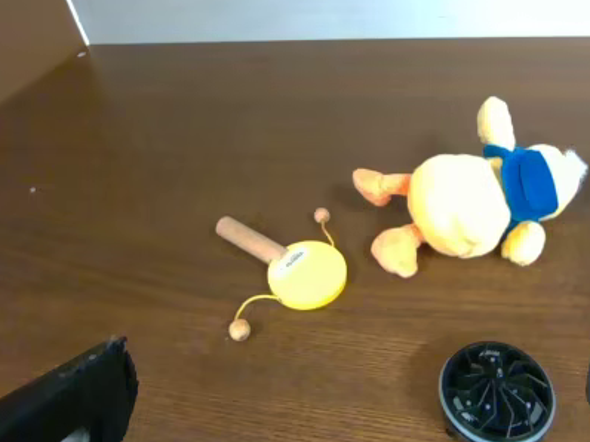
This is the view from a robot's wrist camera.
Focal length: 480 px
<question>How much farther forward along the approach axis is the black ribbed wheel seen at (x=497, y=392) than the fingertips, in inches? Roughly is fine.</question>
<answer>3in</answer>
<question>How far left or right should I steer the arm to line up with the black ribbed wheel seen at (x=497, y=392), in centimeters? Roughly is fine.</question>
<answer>6cm right</answer>
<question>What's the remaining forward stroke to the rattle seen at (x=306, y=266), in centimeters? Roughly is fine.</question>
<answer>19cm</answer>
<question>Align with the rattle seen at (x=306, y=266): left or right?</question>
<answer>left</answer>
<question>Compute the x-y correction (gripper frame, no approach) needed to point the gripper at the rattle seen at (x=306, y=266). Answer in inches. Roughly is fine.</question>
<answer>1in left, 4in down</answer>
